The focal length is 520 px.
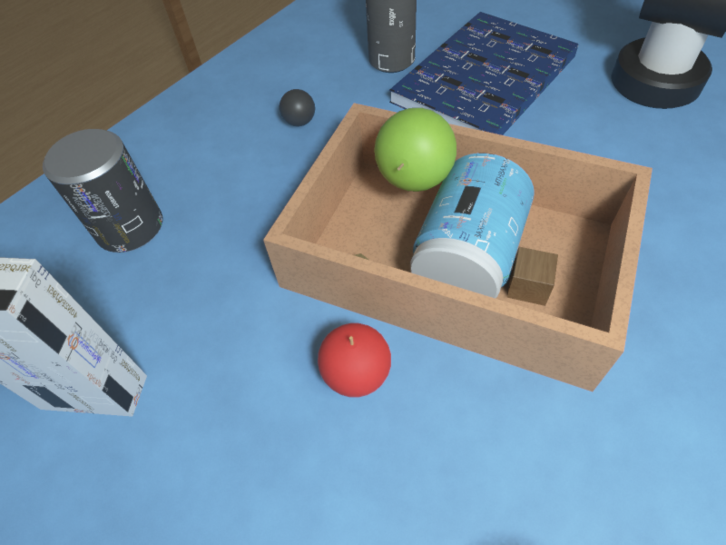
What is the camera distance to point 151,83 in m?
2.251

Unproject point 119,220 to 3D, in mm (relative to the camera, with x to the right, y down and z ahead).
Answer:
(-241, -52, 516)

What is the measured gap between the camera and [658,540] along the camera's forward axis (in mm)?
373

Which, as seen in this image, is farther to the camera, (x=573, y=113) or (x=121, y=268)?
(x=573, y=113)

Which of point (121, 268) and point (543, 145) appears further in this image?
point (121, 268)

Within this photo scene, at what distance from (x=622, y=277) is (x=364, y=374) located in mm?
219

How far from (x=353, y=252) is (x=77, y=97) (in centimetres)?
219.5

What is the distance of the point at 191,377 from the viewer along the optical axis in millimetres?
468

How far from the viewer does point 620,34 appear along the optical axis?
732 millimetres

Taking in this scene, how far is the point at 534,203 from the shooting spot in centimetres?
55.4

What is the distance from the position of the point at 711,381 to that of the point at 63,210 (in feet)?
2.216

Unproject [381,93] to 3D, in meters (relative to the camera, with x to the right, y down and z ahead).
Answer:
(0.025, -0.236, 0.688)

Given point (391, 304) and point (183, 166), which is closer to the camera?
point (391, 304)

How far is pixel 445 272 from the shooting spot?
0.449 m

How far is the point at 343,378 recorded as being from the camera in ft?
1.344

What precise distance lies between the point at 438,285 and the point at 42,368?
301 millimetres

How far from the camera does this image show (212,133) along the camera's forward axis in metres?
0.660

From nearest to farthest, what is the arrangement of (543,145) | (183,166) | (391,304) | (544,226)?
(391,304), (543,145), (544,226), (183,166)

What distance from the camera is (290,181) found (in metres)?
0.603

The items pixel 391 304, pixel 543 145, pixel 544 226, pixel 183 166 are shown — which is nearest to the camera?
pixel 391 304

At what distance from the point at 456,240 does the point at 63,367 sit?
310 mm

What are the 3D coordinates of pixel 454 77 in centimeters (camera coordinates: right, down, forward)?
(11.7, -24.9, 66.7)

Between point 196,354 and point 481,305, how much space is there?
0.261 meters
